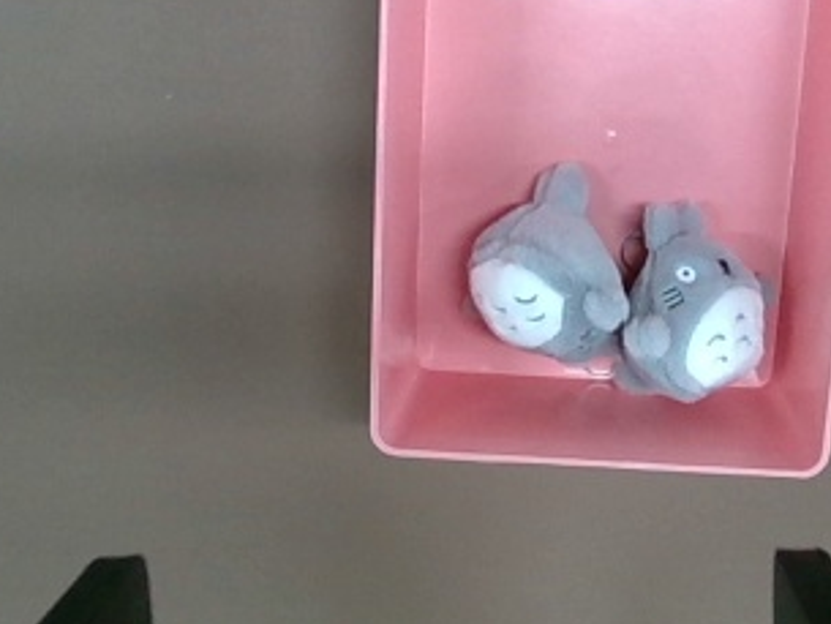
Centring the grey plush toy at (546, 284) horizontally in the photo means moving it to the left.
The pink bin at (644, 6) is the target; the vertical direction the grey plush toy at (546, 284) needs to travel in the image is up.
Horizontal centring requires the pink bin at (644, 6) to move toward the left.
